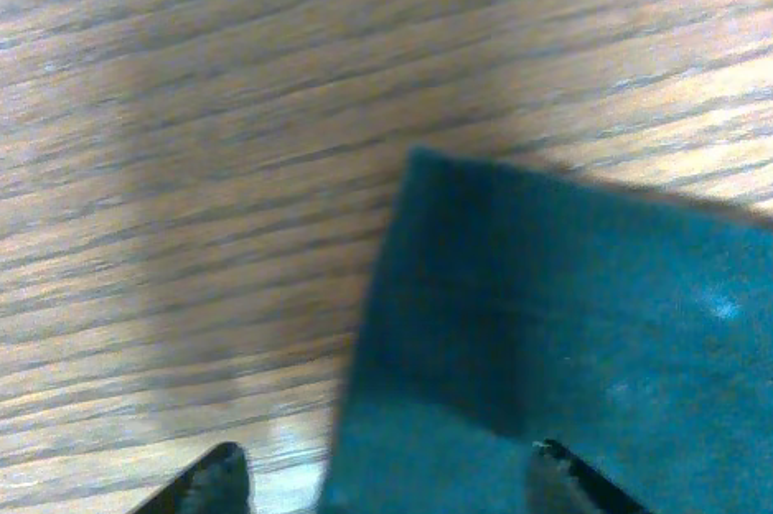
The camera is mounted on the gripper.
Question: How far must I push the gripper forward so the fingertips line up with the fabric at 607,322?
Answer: 1.6 cm more.

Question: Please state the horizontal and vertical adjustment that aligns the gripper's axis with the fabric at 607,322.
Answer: Go 4.2 cm right and 2.1 cm up.

